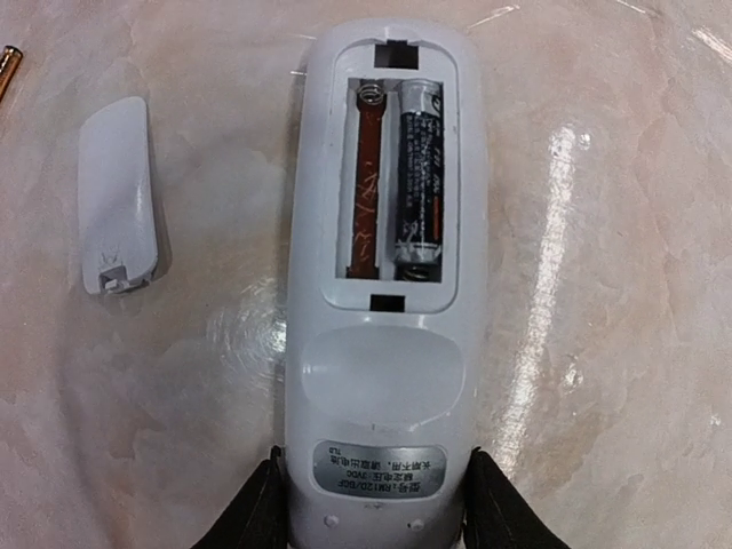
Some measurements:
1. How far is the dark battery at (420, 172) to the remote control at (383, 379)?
Roughly 1.7 inches.
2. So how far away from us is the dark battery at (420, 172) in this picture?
Roughly 3.2 inches.
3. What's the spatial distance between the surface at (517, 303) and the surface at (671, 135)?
Roughly 3.3 inches.
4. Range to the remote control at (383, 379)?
Roughly 3.1 inches.
